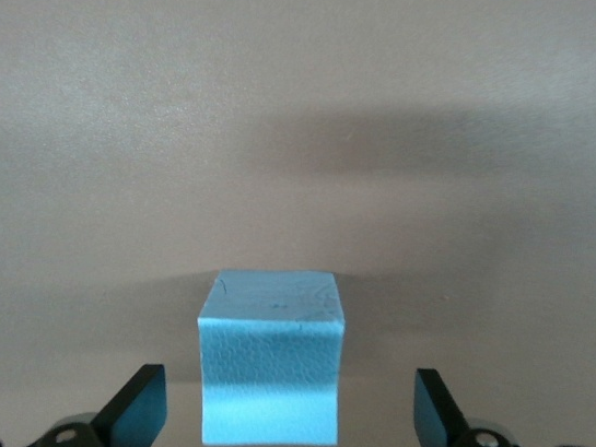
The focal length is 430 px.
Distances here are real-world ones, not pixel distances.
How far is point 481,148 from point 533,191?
3.8cm

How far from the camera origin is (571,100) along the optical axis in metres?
0.209

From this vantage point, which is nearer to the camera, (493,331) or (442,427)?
(442,427)

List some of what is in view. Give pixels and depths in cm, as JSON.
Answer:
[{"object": "light blue block", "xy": [271, 372], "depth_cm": 17.1}]

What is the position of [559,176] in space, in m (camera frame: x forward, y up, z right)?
(0.217, 0.025, 0.138)

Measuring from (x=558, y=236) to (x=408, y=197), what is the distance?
88 mm

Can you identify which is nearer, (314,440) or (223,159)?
(314,440)

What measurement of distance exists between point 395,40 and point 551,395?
0.223 meters

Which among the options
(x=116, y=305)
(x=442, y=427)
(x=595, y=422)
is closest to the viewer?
(x=442, y=427)

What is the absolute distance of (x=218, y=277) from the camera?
213mm

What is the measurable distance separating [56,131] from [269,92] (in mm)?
104

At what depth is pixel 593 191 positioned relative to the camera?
219 mm

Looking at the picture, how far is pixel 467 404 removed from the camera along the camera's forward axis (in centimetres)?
24.5

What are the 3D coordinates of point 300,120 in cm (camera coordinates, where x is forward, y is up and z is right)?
(20.9, 5.0, 0.1)

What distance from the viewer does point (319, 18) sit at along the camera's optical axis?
0.200 m

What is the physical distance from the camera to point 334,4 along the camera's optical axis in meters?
0.198

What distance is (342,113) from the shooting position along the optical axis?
20.9cm

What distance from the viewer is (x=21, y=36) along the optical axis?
0.200 m
